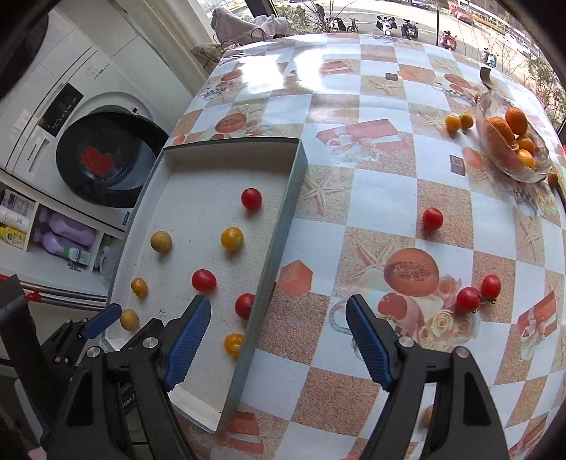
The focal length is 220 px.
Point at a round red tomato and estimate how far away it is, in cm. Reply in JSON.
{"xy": [203, 280], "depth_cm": 19.3}
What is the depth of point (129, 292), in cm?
24.8
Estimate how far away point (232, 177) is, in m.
0.242
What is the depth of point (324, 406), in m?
0.147
